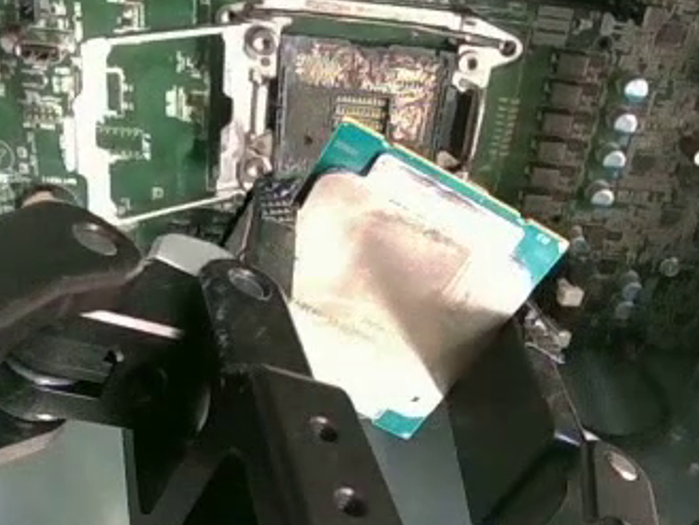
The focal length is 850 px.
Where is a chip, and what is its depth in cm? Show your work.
Location: (404, 292)
Edges: (293, 227), (479, 337)
Apparent size = sqrt((479 - 293)**2 + (337 - 227)**2) = 216 px
Physical size ~ 3.9 cm
Depth = focal length * physical size / apparent size = 850 * 3.9 / 216 = 15.3 cm
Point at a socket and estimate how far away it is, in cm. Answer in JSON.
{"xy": [360, 90], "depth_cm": 28.9}
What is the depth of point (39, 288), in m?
0.090
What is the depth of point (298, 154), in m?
0.304
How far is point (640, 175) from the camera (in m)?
0.310
